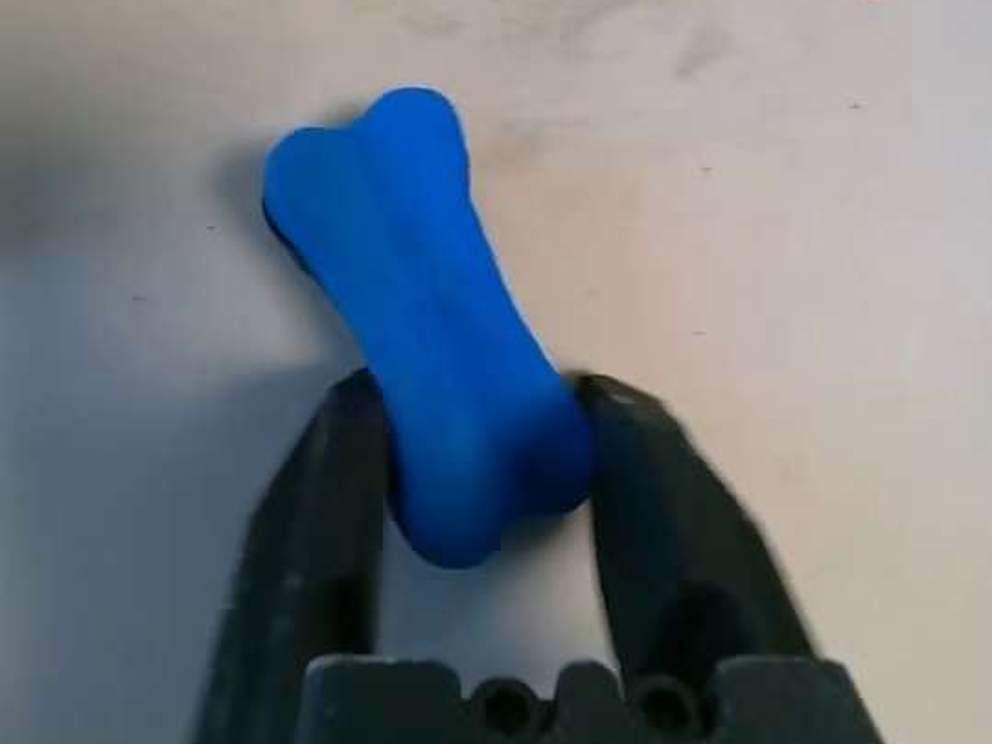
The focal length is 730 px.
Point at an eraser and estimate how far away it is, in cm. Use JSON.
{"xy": [427, 297], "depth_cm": 11.7}
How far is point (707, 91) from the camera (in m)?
0.141
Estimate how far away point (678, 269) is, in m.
0.138
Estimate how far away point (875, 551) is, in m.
0.135
